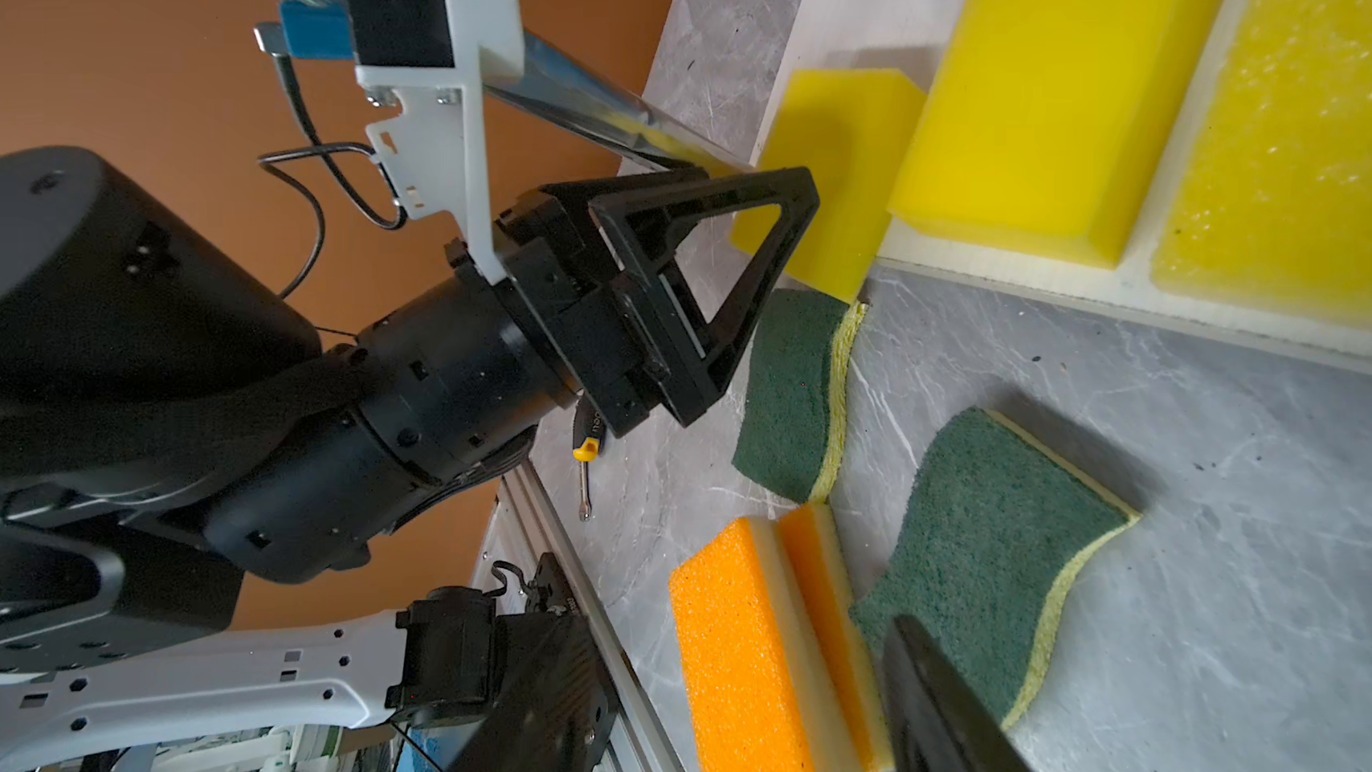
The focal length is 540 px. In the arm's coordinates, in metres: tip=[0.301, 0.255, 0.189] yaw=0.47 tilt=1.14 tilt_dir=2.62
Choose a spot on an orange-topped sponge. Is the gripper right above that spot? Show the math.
Orange-topped sponge: at (776, 749)
Where the gripper would land: (1101, 605)
Error right in the picture: about -0.113 m
Error up in the picture: about -0.051 m
Picture right, in the arm's axes = (cos(yaw), sin(yaw)) = (cos(0.47), sin(0.47)) = (0.892, 0.453)
Picture up, in the arm's axes = (-sin(yaw), cos(yaw)) = (-0.453, 0.892)
Move = error right * picture right + error up * picture up = -0.113 * (0.892, 0.453) + (-0.051) * (-0.453, 0.892) = (-0.078, -0.097) m
Goal = tip + move = (0.301, 0.255) + (-0.078, -0.097) = (0.223, 0.158) m
Length of the move = sqrt((-0.078)^2 + (-0.097)^2) = 0.124 m
Lined up (within 0.02 m)? 0.124 >= 0.02, so no
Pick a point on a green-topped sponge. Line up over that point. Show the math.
Green-topped sponge: at (787, 458)
Where the gripper would land: (1101, 605)
Error right in the picture: about -0.135 m
Error up in the picture: about 0.068 m
Picture right, in the arm's axes = (cos(yaw), sin(yaw)) = (cos(0.47), sin(0.47)) = (0.892, 0.453)
Picture up, in the arm's axes = (-sin(yaw), cos(yaw)) = (-0.453, 0.892)
Move = error right * picture right + error up * picture up = -0.135 * (0.892, 0.453) + 0.068 * (-0.453, 0.892) = (-0.151, 0.000) m
Goal = tip + move = (0.301, 0.255) + (-0.151, 0.000) = (0.150, 0.255) m
Length of the move = sqrt((-0.151)^2 + 0.000^2) = 0.151 m
Lined up already (within 0.02 m)? 0.151 >= 0.02, so no
